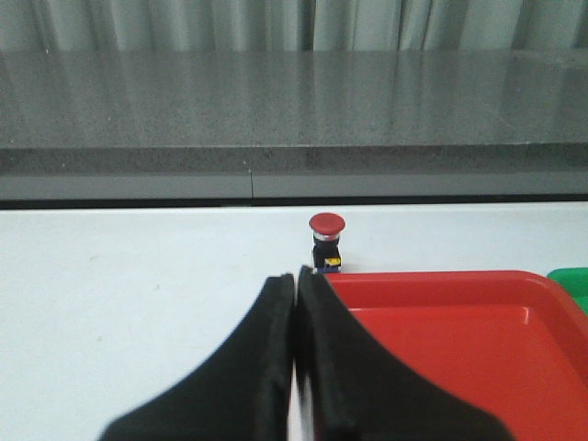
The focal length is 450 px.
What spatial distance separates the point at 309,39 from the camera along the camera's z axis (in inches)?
42.69

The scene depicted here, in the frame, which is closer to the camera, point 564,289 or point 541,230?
point 564,289

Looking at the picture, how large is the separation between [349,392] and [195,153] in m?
0.576

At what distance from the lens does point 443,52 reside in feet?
3.618

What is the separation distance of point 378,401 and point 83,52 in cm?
122.8

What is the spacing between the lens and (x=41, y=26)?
3.517ft

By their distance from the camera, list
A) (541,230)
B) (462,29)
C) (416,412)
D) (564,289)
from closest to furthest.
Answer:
(416,412), (564,289), (541,230), (462,29)

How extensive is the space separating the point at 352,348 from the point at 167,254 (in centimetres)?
51.2

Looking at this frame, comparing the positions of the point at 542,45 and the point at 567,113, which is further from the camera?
the point at 542,45

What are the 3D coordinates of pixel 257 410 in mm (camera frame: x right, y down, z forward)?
(-5, 29, 62)

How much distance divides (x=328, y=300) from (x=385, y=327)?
1.214 ft

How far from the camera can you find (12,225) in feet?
2.020

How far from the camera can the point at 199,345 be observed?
43.6cm

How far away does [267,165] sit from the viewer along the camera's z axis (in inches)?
24.69

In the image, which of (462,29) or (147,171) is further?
(462,29)

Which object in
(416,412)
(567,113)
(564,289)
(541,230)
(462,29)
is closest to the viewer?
(416,412)

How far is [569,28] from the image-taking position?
3.690 ft

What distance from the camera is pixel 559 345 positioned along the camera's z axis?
42.3cm

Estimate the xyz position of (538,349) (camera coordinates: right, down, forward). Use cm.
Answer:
(22.9, 14.0, 42.6)

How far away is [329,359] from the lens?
0.251 feet

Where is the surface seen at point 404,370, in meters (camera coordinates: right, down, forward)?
(0.018, 0.028, 0.073)

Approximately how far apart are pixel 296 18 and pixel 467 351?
2.736 feet

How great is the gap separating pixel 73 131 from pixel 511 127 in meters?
0.635
